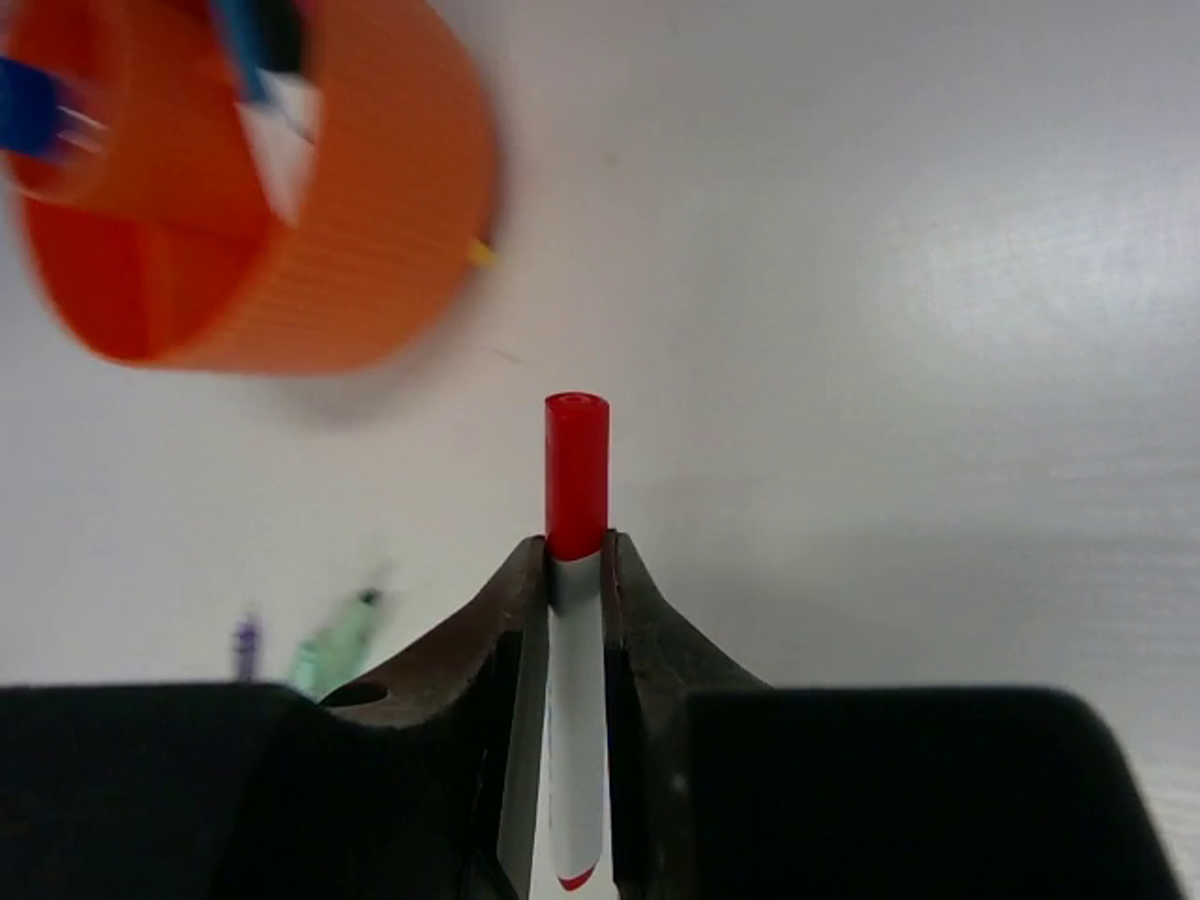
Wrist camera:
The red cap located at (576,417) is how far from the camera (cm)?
13.8 cm

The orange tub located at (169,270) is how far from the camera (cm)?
25.9 cm

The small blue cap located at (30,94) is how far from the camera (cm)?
18.5 cm

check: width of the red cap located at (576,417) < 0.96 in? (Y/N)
Y

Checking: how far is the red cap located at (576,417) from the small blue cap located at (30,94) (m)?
0.170 m

